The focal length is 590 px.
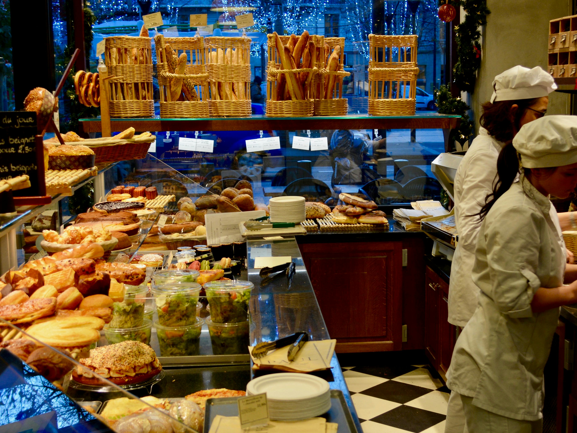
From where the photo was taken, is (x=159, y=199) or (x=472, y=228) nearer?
(x=472, y=228)

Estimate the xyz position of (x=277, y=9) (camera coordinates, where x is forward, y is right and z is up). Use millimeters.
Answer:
(5357, -102, 1875)

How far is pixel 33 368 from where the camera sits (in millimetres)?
1137

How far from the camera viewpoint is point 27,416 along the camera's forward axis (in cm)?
106

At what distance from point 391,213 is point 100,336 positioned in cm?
376

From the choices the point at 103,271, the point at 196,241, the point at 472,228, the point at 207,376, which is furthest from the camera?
the point at 196,241

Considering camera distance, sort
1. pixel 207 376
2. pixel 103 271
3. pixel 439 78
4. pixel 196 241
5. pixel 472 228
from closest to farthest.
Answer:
pixel 207 376
pixel 103 271
pixel 472 228
pixel 196 241
pixel 439 78

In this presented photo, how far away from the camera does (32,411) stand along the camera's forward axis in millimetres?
1077

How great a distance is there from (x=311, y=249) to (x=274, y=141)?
4.23ft

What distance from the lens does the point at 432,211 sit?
4765mm

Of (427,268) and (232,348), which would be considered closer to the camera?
(232,348)

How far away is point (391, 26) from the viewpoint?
5.42 metres

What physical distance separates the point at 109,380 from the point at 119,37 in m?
3.26

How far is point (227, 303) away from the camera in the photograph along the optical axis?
7.32ft

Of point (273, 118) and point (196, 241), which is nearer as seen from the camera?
point (196, 241)

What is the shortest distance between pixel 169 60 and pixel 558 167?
10.7 feet

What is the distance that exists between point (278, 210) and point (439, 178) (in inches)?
45.5

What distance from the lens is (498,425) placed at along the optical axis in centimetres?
209

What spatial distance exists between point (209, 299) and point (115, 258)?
559 mm

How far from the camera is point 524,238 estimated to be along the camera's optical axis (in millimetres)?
1953

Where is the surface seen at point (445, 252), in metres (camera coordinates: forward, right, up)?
(4.14, 1.10, -0.25)

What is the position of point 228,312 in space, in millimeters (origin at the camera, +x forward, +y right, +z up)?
(2222, -225, -359)

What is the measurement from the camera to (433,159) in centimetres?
554
